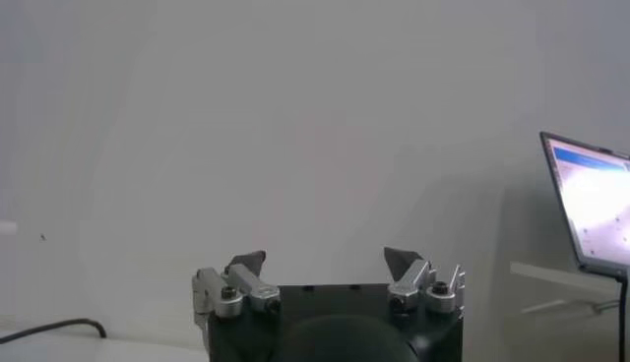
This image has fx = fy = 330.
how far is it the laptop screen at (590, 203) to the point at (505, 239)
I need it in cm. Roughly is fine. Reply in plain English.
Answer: About 15cm.
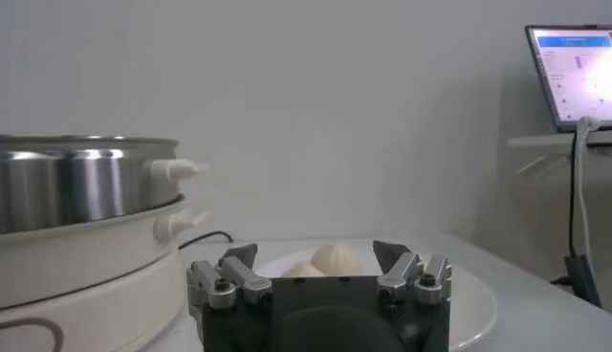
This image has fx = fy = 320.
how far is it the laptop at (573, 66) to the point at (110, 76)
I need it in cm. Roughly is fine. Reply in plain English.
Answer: About 102cm.
